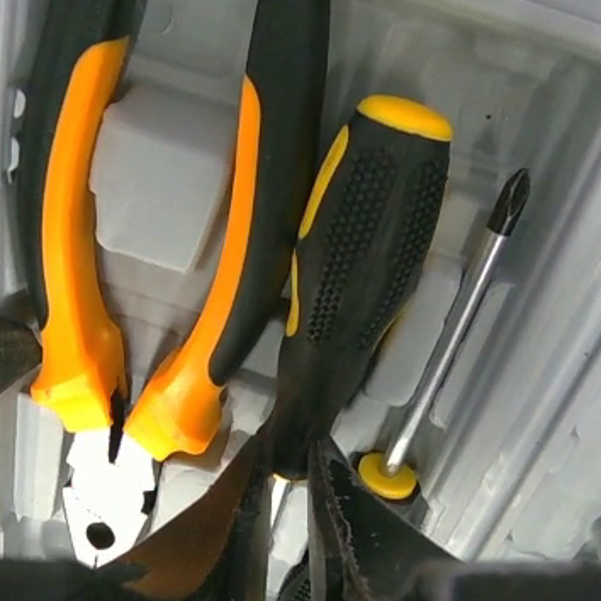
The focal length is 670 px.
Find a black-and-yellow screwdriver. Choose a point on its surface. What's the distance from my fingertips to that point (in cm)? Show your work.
Where the fingertips would meet: at (289, 447), depth ≈ 14.9 cm
Black-and-yellow screwdriver: at (364, 255), depth ≈ 12.2 cm
Ahead = object depth − fingertip depth = 12.2 − 14.9 = -2.7 cm
Right of the fingertips ≈ 1.4 cm
Down from the fingertips ≈ -3.8 cm
Total distance = √(ahead² + right² + down²) = √((-2.7)² + 1.4² + (-3.8)²) = 4.9 cm
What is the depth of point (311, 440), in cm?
14.0
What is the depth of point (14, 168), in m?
0.134
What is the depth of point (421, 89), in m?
0.127
